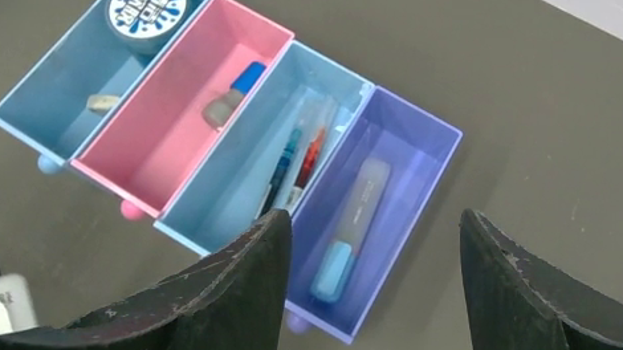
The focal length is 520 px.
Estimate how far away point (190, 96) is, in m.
0.442
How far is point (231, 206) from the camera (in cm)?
42.1
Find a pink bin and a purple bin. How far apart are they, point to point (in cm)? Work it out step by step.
Pink bin: pixel (154, 143), depth ≈ 42.8 cm
Purple bin: pixel (393, 130), depth ≈ 44.0 cm
Gap in the image plane ≈ 19.8 cm
Depth gap = 44.0 - 42.8 = 1.2 cm
Total distance = √(gap in the image plane² + depth gap²) = √(19.8² + 1.2²) = 19.8 cm
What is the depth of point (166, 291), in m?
0.088
